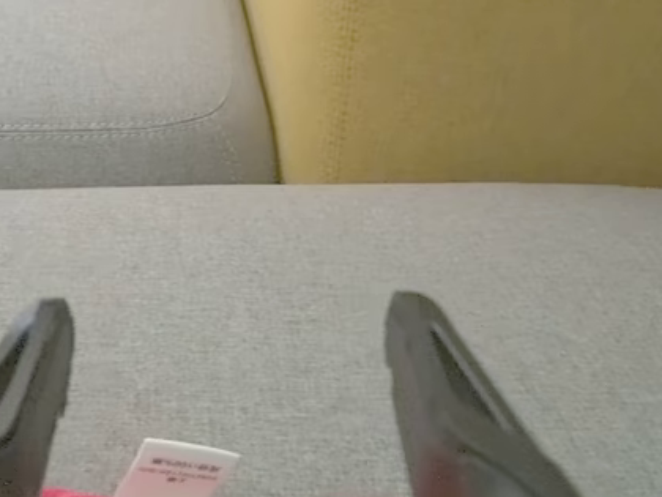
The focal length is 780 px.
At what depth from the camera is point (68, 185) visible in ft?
1.72

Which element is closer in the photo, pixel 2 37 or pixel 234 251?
pixel 234 251

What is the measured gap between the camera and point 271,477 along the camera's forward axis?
0.24 meters

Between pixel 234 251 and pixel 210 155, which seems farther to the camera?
pixel 210 155

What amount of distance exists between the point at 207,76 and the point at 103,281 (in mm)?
315

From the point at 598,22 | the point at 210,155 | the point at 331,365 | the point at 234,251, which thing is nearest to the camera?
the point at 331,365

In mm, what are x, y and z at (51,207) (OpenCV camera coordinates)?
(-141, -21, 378)

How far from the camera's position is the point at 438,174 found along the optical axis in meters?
0.53

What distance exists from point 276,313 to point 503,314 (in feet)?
0.30

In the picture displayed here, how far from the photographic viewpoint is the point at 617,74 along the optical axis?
507 millimetres

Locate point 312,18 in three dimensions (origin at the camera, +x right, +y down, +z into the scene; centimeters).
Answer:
(-1.3, -15.0, 51.3)

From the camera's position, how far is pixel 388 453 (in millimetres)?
254

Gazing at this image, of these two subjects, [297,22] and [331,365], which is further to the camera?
[297,22]

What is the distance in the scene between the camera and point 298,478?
241 mm

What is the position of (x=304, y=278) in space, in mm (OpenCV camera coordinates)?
(-12, 13, 332)

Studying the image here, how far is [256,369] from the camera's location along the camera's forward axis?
0.912 ft

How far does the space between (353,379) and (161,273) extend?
0.10 metres

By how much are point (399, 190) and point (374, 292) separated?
122 millimetres

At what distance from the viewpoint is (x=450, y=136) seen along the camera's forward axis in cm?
51.7

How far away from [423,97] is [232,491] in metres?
0.33

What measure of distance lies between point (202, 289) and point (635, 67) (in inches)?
12.96

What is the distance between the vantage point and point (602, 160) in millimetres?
544

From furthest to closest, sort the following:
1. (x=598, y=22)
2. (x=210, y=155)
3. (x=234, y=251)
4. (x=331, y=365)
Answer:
(x=210, y=155)
(x=598, y=22)
(x=234, y=251)
(x=331, y=365)
